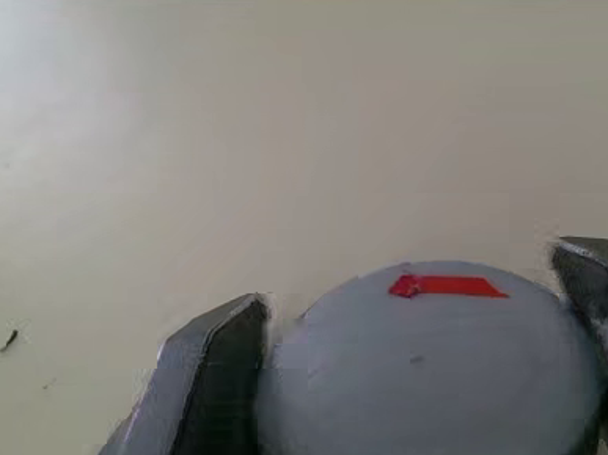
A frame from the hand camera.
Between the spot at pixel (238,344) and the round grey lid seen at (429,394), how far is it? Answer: Straight line: 3 centimetres.
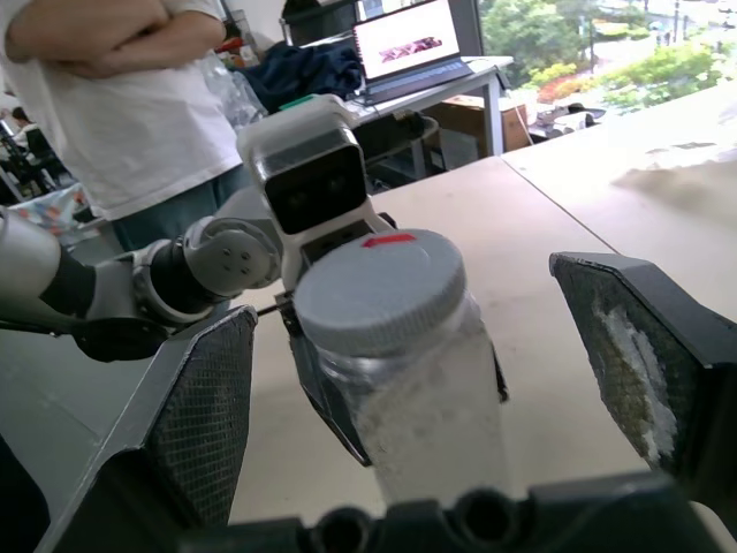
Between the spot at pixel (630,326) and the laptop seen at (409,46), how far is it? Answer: Straight line: 164 centimetres.
